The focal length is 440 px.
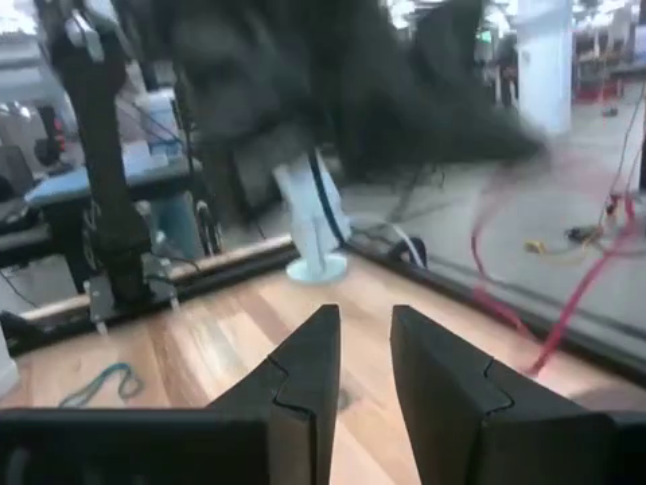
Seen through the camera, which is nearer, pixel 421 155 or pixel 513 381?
pixel 513 381

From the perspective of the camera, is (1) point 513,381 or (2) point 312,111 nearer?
(1) point 513,381

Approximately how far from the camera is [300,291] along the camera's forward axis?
66.5 centimetres

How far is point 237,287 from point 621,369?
1.730 ft

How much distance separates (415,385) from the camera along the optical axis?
86 millimetres

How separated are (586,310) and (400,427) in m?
2.117

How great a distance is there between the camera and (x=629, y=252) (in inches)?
101.67

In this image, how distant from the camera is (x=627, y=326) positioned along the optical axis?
1927 millimetres

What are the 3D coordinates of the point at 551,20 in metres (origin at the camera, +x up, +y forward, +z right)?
(2.232, 4.376, 2.301)

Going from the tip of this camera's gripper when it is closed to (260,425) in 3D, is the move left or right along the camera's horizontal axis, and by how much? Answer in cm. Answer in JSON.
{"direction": "left", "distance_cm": 1.6}

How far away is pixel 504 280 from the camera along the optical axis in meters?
2.484

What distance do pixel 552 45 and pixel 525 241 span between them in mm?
2701

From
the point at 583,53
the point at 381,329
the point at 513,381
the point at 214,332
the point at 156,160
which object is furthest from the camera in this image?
the point at 583,53

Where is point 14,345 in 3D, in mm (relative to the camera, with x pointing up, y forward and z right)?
(-142, 600, -427)

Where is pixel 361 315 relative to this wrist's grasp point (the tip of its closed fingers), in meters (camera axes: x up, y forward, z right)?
(-0.076, 0.460, 0.039)

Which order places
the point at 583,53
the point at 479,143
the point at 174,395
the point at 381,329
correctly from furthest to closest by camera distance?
the point at 583,53, the point at 381,329, the point at 174,395, the point at 479,143

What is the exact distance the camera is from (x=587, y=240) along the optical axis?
2.809 metres

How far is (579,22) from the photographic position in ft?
13.901

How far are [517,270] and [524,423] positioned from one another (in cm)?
279.5

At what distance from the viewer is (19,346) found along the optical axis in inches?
23.77

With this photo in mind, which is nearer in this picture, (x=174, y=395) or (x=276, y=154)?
(x=276, y=154)

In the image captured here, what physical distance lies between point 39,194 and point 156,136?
0.404 metres

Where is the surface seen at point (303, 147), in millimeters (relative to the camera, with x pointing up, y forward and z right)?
(39, 182, -8)

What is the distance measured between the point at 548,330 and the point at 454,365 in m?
0.442

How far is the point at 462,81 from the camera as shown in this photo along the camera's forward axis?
7.49 inches

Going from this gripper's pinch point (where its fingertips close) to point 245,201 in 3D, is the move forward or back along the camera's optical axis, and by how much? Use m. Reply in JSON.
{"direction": "forward", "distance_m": 0.056}

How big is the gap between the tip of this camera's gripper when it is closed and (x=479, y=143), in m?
0.102
